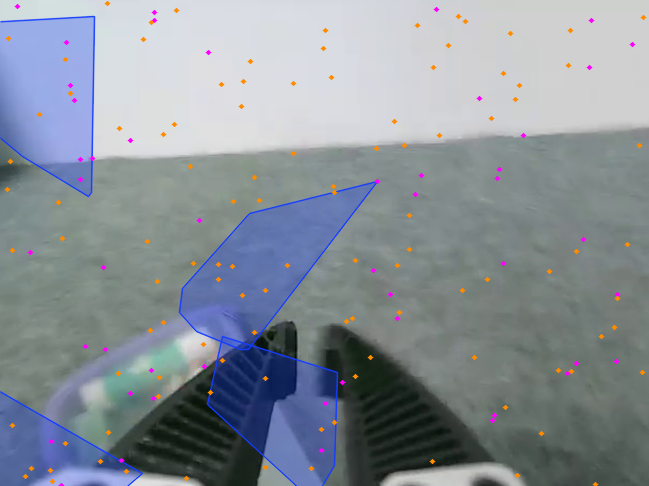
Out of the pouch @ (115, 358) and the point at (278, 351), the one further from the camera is the pouch @ (115, 358).
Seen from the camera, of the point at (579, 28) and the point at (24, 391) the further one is the point at (579, 28).
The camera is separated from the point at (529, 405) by 27 cm.
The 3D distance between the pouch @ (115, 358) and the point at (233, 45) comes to 31 cm.
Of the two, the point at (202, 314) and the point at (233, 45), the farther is the point at (233, 45).
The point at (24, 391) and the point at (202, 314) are 12 cm apart.
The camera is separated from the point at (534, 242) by 37 cm.
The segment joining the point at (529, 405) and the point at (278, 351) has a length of 21 cm.
